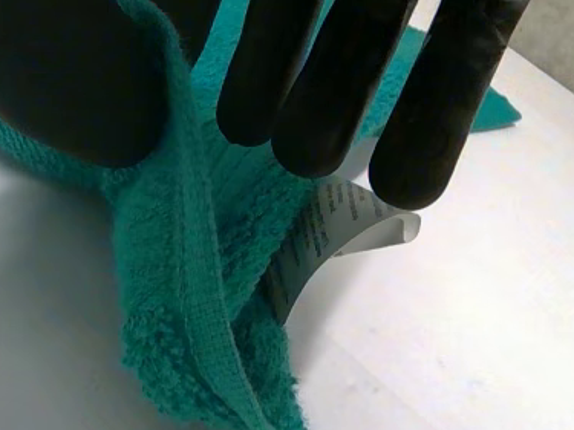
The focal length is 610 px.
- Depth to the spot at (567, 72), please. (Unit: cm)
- The spot at (567, 72) sits about 62.4 centimetres away.
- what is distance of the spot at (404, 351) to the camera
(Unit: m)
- Somewhere near 0.231 metres.
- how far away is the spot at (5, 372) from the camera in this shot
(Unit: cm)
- 15.7 centimetres, roughly.
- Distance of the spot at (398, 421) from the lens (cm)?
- The spot at (398, 421) sits about 21.0 centimetres away.
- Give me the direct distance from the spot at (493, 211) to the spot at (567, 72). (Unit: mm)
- Around 355 millimetres, point to point.
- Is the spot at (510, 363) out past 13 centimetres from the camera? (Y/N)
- Y
